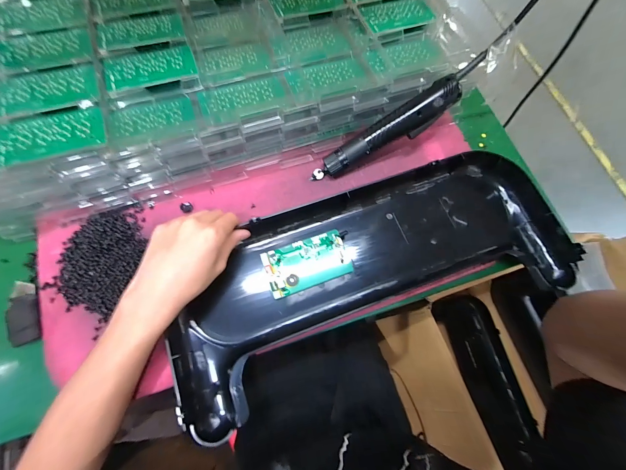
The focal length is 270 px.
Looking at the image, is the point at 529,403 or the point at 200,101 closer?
the point at 200,101

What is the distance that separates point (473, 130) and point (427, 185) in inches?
6.05

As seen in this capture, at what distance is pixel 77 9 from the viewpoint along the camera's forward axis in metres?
0.36

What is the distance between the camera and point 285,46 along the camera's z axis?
0.37 m

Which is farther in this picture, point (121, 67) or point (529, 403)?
point (529, 403)

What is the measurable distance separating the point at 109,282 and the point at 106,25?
33.4 centimetres

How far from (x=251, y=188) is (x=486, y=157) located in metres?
0.34

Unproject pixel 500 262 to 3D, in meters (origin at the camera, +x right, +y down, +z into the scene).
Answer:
(0.261, 0.039, 0.369)

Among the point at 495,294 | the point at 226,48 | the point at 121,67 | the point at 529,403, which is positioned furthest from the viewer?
the point at 495,294

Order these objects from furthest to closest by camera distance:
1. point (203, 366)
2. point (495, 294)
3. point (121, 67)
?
point (495, 294)
point (121, 67)
point (203, 366)

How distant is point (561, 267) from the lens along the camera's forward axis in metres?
0.35

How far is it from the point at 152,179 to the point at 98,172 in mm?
54

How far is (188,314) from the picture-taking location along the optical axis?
1.014ft

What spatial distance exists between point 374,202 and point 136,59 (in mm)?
357

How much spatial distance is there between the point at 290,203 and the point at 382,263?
0.15 meters

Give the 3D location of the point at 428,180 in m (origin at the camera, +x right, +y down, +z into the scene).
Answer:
(0.170, -0.081, 0.391)

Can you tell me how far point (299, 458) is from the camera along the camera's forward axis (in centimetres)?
33.6

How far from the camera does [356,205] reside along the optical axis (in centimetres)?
37.5

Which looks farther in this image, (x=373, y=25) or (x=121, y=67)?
(x=373, y=25)

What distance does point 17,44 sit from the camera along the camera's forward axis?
0.33 metres

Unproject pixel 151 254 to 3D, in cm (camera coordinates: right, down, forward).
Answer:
(-16.3, 1.9, 26.8)

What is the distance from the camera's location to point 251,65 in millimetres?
362

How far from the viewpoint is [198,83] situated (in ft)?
1.09
